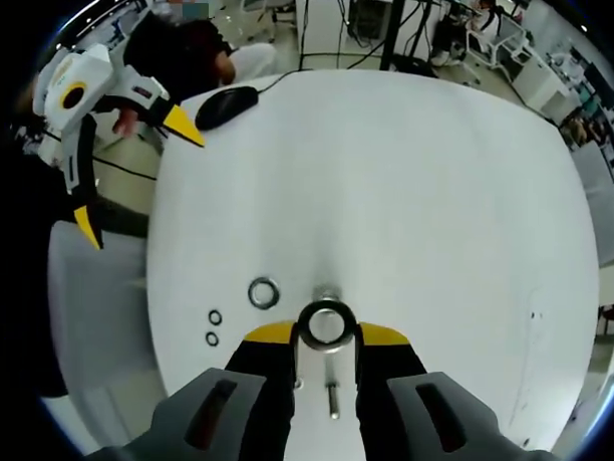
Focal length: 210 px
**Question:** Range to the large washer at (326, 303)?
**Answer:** 128 mm.

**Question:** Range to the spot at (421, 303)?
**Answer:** 204 mm.

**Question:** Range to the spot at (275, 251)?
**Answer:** 230 mm.

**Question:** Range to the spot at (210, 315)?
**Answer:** 216 mm.

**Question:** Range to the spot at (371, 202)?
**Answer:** 236 mm.

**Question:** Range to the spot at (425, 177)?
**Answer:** 240 mm.

